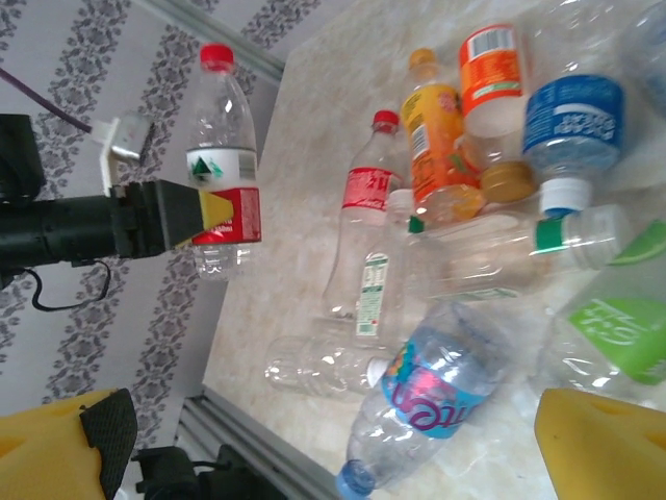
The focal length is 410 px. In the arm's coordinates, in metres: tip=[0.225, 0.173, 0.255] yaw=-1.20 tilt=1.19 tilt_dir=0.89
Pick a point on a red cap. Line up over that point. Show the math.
Red cap: at (213, 54)
Spot straight below the gripper: right of the picture
Gap right in the picture ≈ -0.178 m
Gap up in the picture ≈ 0.320 m
Picture right, in the arm's axes = (cos(yaw), sin(yaw)) = (cos(-1.20), sin(-1.20)) = (0.362, -0.932)
Picture up, in the arm's axes = (-sin(yaw), cos(yaw)) = (0.932, 0.362)
Move = gap right × picture right + gap up × picture up = -0.178 × (0.362, -0.932) + 0.320 × (0.932, 0.362) = (0.234, 0.282) m
Goal = tip + move = (0.225, 0.173) + (0.234, 0.282) = (0.459, 0.455) m
Distance to move = √(0.234² + 0.282²) = 0.366 m
Lined up before moving (within 0.02 m)? 0.366 ≥ 0.02, so no
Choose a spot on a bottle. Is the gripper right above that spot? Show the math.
Bottle: at (452, 364)
Spot straight below the gripper: right of the picture
Gap right in the picture ≈ -0.094 m
Gap up in the picture ≈ 0.053 m
Picture right, in the arm's axes = (cos(yaw), sin(yaw)) = (cos(-1.20), sin(-1.20)) = (0.362, -0.932)
Picture up, in the arm's axes = (-sin(yaw), cos(yaw)) = (0.932, 0.362)
Move = gap right × picture right + gap up × picture up = -0.094 × (0.362, -0.932) + 0.053 × (0.932, 0.362) = (0.015, 0.107) m
Goal = tip + move = (0.225, 0.173) + (0.015, 0.107) = (0.240, 0.280) m
Distance to move = √(0.015² + 0.107²) = 0.108 m
Lined up (within 0.02 m)? 0.108 ≥ 0.02, so no
